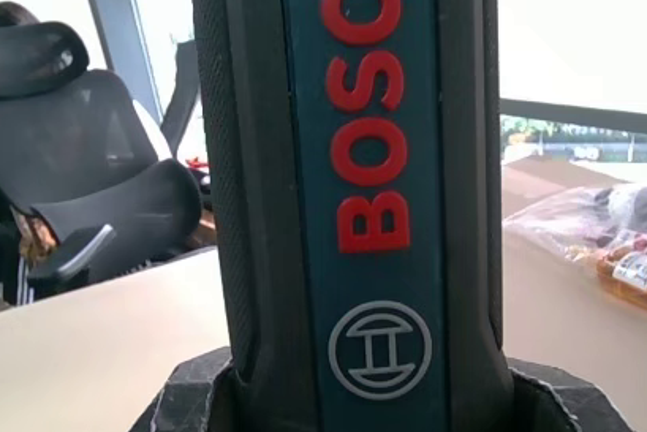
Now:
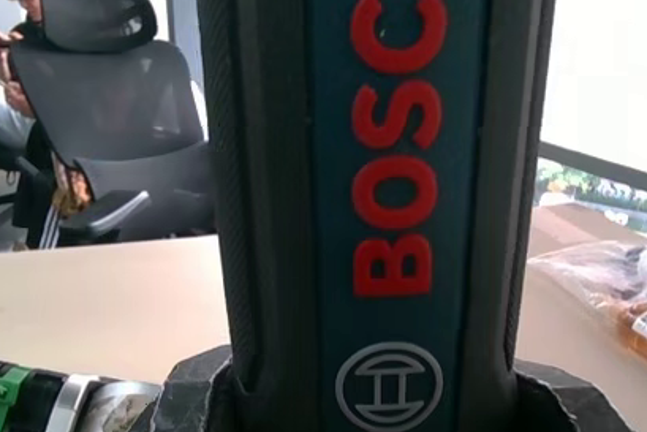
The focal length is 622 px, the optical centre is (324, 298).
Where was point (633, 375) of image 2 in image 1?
[622, 325]
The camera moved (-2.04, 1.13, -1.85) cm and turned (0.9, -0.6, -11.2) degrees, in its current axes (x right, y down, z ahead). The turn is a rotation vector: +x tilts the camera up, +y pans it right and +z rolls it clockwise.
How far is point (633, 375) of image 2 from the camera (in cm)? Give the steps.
Match in image 1: (622, 325)
Lens distortion: small
With the camera's turn undone = (622, 325) rotated by (-0.9, 0.6, 11.2) degrees = (619, 393)
Parallax in y = 393 - 375 = 18 px
Pixels from centre = 393 - 298 = 95 px
Depth = (focal length * move down - pixels from centre * move ahead) / parallax = (622 * 1.13 - 95 * (-1.85)) / 18 = (702.86 - (-175.75)) / 18 = 878.61 / 18 = 48.8 cm
